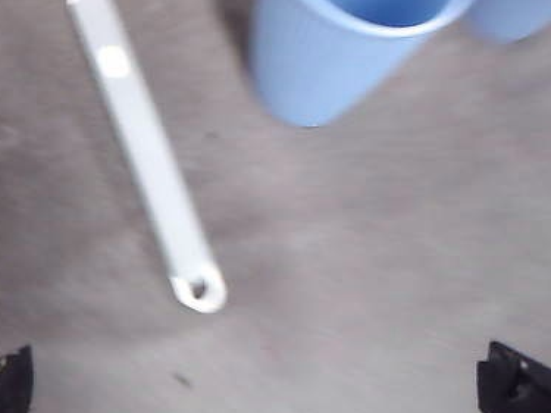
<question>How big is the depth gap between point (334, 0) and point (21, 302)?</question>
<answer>56 mm</answer>
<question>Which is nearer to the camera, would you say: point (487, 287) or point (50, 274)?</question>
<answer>point (50, 274)</answer>
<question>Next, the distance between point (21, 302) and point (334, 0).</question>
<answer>210 mm</answer>
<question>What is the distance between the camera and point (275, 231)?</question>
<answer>327 mm</answer>
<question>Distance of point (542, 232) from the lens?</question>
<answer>360 mm</answer>
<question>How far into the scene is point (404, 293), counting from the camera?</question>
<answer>331 mm</answer>
